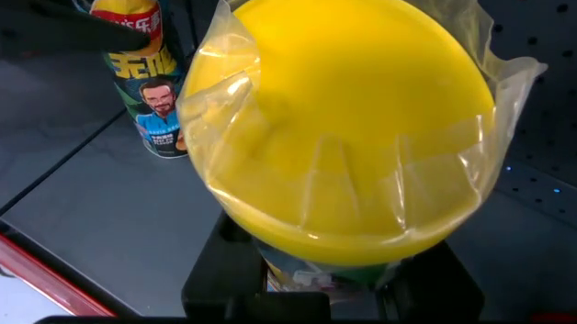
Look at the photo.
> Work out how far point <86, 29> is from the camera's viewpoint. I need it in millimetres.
I'd say 156 mm.
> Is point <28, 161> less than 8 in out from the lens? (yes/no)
no
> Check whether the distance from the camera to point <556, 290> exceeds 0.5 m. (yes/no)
no
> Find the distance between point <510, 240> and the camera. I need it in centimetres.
Looks like 30.9 cm.
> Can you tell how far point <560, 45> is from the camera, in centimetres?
Roughly 21.7 cm from the viewpoint.
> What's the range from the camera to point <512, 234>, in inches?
I'd estimate 12.3 in.
